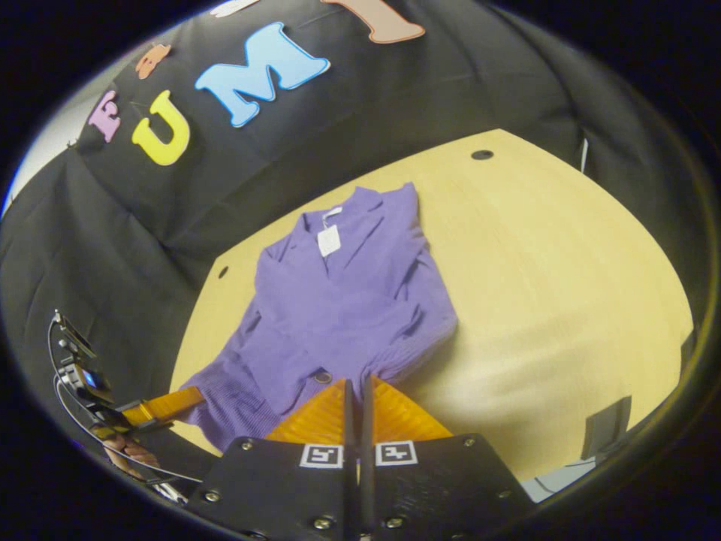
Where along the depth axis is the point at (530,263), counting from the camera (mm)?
approx. 243mm
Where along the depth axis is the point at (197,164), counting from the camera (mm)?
approx. 583mm
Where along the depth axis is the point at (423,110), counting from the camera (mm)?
approx. 472mm
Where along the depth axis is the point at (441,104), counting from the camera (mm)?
approx. 451mm
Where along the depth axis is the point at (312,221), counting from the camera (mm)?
approx. 547mm
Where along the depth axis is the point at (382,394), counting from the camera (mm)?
approx. 114mm
